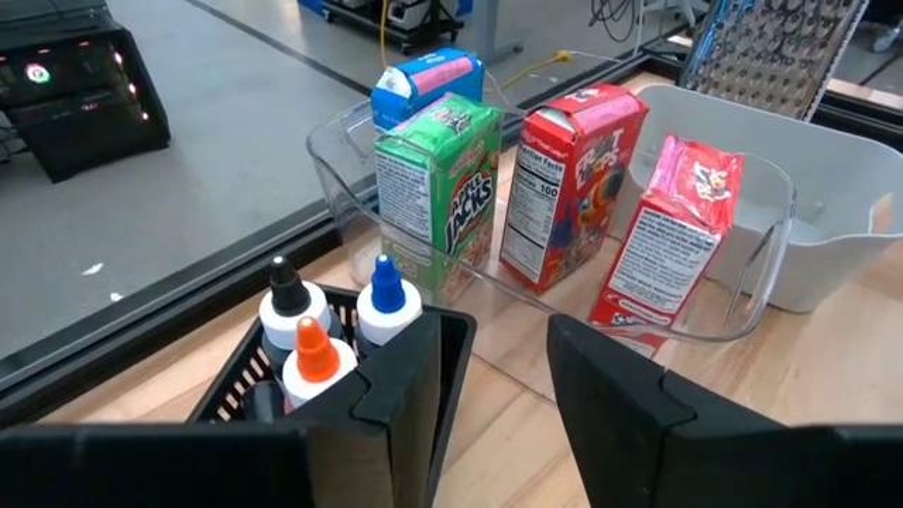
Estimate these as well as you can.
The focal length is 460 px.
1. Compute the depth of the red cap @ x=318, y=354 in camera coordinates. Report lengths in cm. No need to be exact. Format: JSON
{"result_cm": 16}
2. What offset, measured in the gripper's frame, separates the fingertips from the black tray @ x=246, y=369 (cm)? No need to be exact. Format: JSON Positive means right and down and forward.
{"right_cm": -11, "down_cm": 7, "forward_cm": 10}
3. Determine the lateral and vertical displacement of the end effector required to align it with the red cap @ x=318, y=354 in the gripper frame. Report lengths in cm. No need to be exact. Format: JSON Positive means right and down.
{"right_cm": -6, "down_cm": 3}
